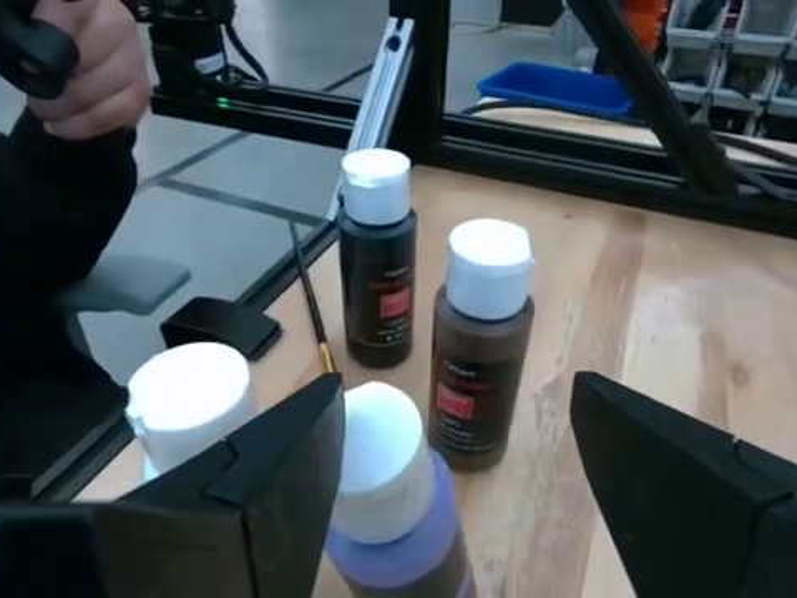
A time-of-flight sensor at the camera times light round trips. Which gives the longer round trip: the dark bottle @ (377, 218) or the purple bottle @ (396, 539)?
The dark bottle.
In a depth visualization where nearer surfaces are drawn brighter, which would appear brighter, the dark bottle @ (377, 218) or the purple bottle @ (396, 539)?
The purple bottle.
